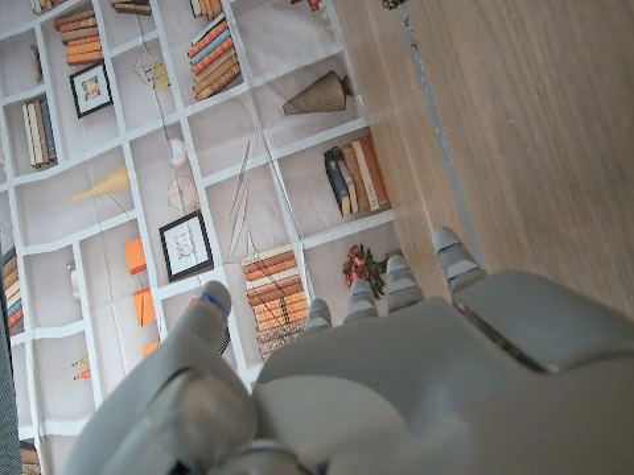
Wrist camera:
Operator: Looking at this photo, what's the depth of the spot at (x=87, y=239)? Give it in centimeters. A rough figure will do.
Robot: 58 centimeters
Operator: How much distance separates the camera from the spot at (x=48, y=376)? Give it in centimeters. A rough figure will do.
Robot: 55 centimeters
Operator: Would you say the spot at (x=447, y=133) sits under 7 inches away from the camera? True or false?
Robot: false
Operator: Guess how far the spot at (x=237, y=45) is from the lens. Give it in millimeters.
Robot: 609 millimeters
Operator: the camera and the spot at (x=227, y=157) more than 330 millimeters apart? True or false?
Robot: true
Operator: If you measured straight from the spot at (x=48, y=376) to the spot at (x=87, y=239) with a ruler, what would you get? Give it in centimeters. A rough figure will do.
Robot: 27 centimeters
